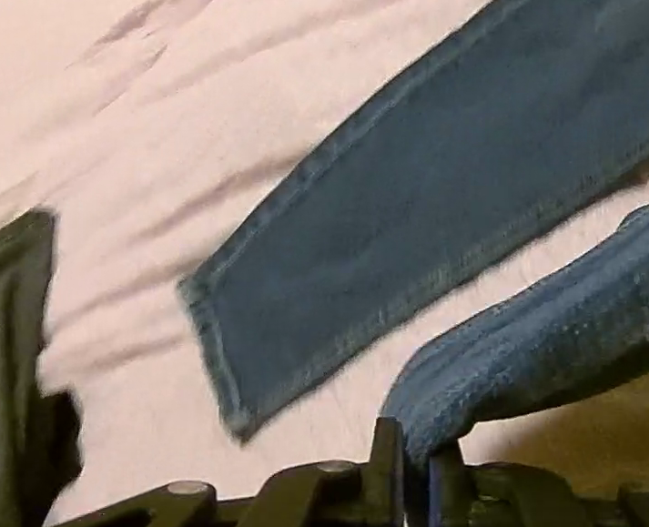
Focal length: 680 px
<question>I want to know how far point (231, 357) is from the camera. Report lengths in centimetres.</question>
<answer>48.9</answer>
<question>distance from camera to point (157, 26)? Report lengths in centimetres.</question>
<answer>65.1</answer>
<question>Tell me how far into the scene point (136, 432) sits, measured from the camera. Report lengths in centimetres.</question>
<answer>51.6</answer>
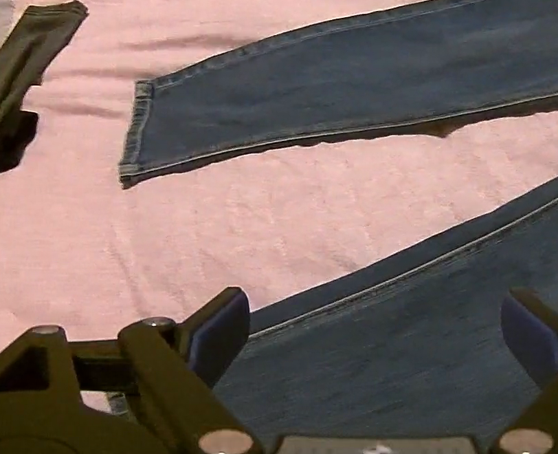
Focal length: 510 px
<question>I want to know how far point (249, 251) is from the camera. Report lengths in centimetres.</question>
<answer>42.5</answer>
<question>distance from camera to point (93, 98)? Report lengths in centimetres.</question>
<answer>59.3</answer>
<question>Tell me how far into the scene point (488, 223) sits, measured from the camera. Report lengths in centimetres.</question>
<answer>37.1</answer>
